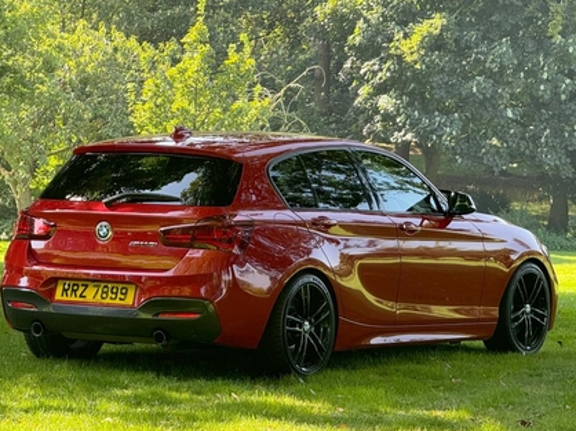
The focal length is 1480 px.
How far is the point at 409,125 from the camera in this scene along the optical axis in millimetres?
59386

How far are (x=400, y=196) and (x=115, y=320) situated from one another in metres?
2.64

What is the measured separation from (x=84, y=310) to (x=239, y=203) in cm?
120

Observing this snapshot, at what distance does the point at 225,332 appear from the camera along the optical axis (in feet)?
29.9

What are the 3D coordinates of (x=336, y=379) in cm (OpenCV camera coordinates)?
(32, 108, 975)

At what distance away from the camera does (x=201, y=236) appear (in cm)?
912

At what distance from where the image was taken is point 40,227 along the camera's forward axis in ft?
31.9

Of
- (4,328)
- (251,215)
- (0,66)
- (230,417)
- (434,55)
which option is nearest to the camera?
(230,417)

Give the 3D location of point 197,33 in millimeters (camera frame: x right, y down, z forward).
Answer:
(-2713, -5467, 44311)

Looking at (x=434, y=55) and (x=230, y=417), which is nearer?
(x=230, y=417)

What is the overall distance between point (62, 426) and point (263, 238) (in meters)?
2.28

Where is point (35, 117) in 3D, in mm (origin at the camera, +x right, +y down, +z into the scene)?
(-8157, -3156, 47545)

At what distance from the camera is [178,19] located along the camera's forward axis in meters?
62.4

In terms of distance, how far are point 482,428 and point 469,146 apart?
5276 cm

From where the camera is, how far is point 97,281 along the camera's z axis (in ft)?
30.7

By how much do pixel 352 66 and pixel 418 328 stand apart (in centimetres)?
5176

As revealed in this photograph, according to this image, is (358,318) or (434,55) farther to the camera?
(434,55)

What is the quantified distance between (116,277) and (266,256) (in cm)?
95

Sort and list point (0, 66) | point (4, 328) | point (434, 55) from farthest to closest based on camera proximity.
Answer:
point (434, 55), point (0, 66), point (4, 328)

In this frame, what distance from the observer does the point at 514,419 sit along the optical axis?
26.9ft

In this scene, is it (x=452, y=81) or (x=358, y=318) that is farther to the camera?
(x=452, y=81)

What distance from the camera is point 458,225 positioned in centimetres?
1128

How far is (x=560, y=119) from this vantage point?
60.4m
